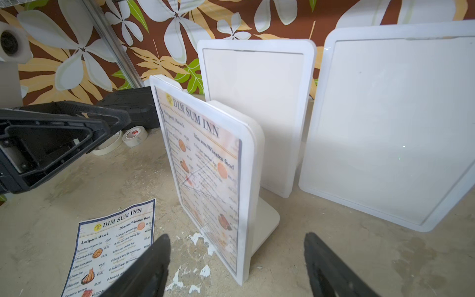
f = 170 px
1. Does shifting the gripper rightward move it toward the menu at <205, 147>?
No
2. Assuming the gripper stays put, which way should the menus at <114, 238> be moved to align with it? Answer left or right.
right
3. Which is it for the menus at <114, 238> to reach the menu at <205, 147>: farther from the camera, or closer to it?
closer
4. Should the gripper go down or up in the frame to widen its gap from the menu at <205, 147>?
down
